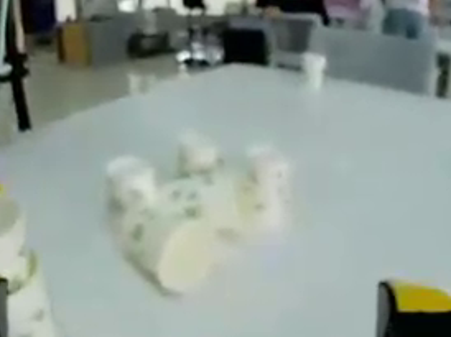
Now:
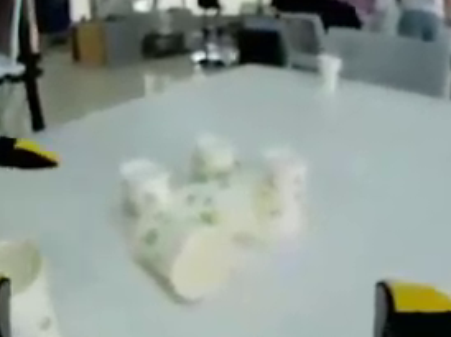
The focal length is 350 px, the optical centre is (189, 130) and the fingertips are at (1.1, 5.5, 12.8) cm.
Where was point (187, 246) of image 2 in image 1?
[172, 240]
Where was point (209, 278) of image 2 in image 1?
[195, 272]
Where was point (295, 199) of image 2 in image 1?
[278, 194]
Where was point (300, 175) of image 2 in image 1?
[282, 170]
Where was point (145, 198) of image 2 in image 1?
[131, 194]
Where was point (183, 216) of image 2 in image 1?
[168, 211]
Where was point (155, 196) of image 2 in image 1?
[141, 192]
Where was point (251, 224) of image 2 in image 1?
[234, 219]
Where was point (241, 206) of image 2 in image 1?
[224, 201]
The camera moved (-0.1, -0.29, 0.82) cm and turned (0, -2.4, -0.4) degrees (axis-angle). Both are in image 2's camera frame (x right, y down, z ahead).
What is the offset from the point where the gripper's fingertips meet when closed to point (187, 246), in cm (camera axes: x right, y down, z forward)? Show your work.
Same point in image 1: (172, 240)
Lens distortion: small
Without the rotation = (172, 240) rotated by (0, 2.4, 0.4) degrees = (186, 240)
Parallax in y = 240 - 246 = -6 px, too small to triangulate
Estimated depth ~ 28.8 cm
Right of the camera ~ -0.2 cm
Down from the camera ~ 9.9 cm
From the fingertips = (right, down, depth) - fingertips = (-0.2, 9.9, 28.8) - (1.1, 5.5, 12.8) = (-1.3, 4.4, 16.0) cm
Is that point where the fingertips would close? no
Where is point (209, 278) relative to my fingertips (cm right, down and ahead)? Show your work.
Same point in image 1: (195, 272)
Lens distortion: too large to triangulate
Estimated depth ~ 30.2 cm
Right of the camera ~ 1.9 cm
Down from the camera ~ 13.7 cm
From the fingertips = (right, down, depth) - fingertips = (1.9, 13.7, 30.2) - (1.1, 5.5, 12.8) = (0.8, 8.2, 17.4) cm
Is that point where the fingertips would close? no
